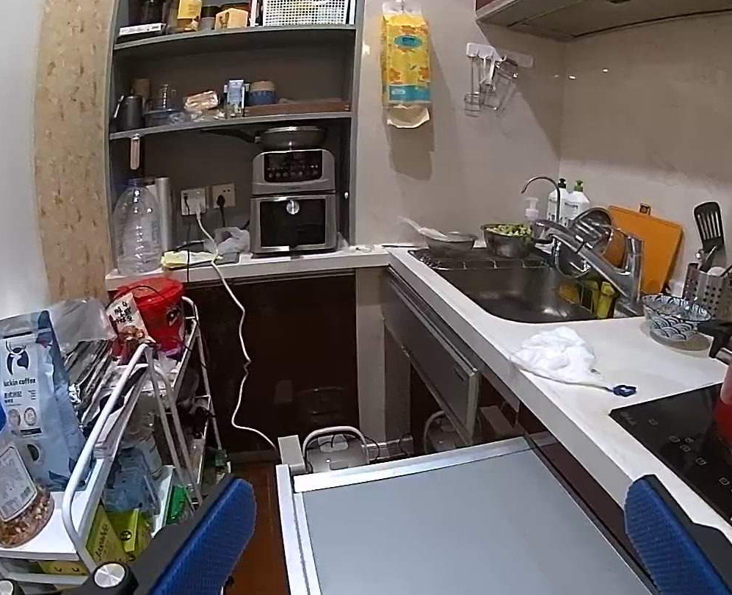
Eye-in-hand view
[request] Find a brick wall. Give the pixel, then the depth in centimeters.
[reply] not found
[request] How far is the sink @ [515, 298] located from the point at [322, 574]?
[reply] roughly 117.5 centimeters
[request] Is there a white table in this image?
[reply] yes
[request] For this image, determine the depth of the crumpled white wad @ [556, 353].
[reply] roughly 63.7 centimeters
